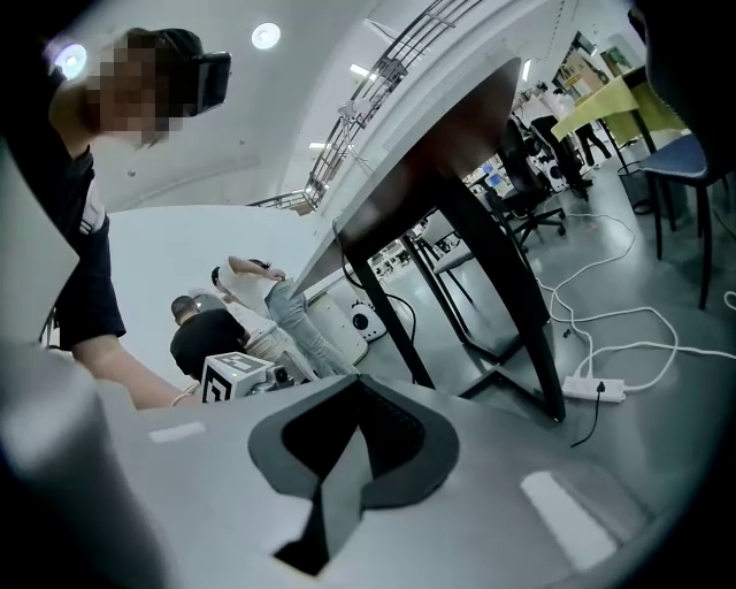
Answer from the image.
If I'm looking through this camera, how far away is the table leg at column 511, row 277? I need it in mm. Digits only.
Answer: 273
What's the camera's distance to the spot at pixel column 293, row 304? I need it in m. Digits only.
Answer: 1.044
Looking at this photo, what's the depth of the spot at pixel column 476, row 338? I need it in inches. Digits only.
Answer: 32.7
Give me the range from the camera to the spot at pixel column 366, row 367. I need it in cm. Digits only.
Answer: 140.3
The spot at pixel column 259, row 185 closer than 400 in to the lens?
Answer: Yes.
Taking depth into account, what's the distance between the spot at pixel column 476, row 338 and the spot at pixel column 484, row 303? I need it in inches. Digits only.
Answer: 13.7
